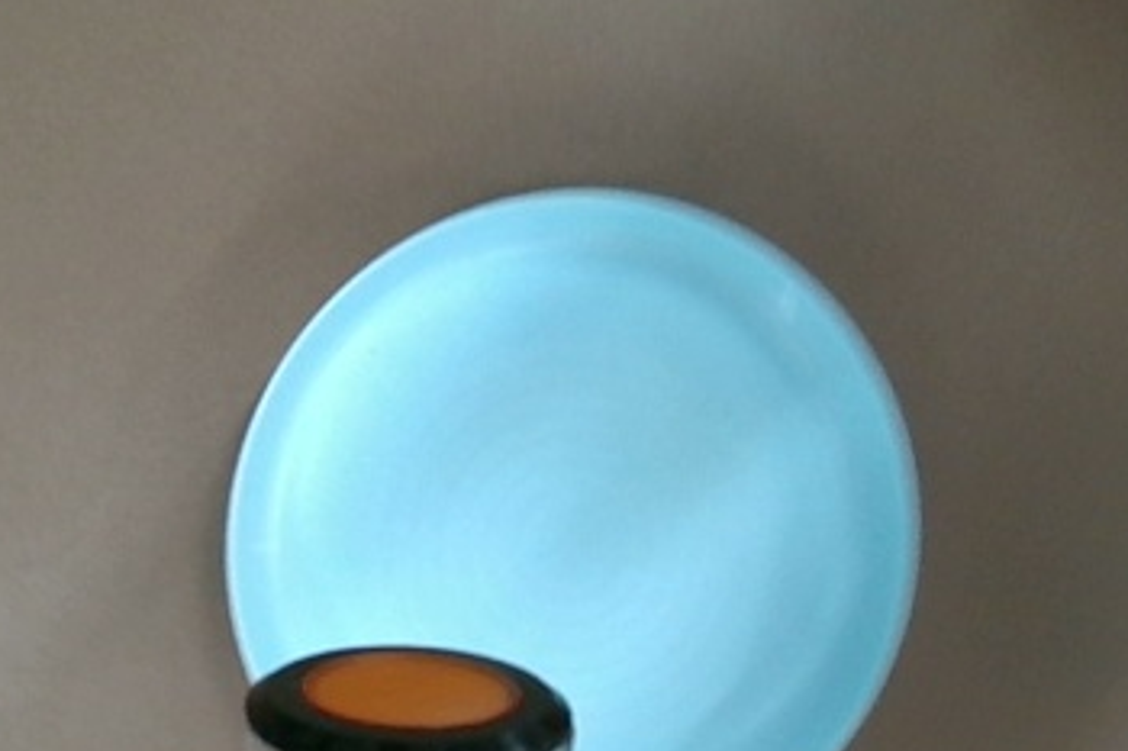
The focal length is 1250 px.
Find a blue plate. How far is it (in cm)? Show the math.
Position in the image: (584, 443)
Endpoints: (313, 322), (867, 706)
Apparent span = √((867 − 313)² + (706 − 322)²) = 674 px
Actual span ≈ 18.6 cm
Distance from the camera = focal length × actual span / apparent span = 1250 × 18.6 / 674 = 34.5 cm
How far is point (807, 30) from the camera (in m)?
0.343
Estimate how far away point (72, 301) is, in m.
0.323
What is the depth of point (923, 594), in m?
0.369
